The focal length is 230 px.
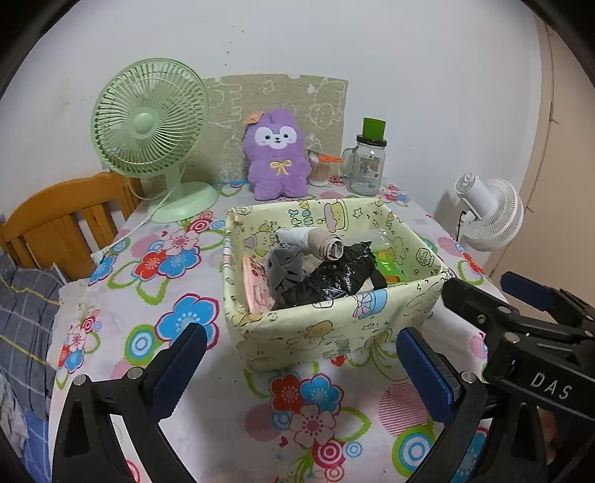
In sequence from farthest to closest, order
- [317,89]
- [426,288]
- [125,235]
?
[317,89] > [125,235] > [426,288]

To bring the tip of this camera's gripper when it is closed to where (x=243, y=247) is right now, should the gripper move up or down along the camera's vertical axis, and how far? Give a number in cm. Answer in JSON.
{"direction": "up", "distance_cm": 5.0}

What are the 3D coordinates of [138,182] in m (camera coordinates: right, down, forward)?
(-0.438, -0.211, 0.482)

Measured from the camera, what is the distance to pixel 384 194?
0.541 m

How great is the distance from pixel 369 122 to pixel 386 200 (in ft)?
0.635

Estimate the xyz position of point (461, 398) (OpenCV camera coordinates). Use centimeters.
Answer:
(5.7, 4.9, 5.5)

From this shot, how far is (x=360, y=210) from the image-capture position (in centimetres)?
28.6

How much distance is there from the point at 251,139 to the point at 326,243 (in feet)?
1.214

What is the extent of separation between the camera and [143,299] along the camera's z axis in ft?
0.848

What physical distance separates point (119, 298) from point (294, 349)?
0.273 meters

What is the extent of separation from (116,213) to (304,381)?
0.685 m

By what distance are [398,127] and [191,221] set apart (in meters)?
0.609

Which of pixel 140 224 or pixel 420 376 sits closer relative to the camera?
pixel 420 376

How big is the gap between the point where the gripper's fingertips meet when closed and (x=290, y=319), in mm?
12

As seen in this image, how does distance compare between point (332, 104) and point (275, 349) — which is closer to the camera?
point (275, 349)

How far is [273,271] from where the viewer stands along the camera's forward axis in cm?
21.8

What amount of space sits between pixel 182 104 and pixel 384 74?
1.705ft

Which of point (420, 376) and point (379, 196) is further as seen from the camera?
point (379, 196)

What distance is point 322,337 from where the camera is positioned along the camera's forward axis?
16.9cm

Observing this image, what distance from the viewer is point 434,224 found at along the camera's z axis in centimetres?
44.4

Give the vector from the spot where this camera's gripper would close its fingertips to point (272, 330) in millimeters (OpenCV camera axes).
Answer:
(-18, 10, 10)

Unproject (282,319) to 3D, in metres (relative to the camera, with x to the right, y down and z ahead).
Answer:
(-0.011, 0.037, 0.140)

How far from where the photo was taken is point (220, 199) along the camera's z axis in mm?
483

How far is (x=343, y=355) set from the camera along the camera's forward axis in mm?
221

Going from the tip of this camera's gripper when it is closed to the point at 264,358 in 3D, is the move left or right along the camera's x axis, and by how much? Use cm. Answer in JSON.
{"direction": "left", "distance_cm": 2.8}

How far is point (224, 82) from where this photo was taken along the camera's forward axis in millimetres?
395

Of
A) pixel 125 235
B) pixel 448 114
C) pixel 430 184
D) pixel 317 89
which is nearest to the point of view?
pixel 125 235
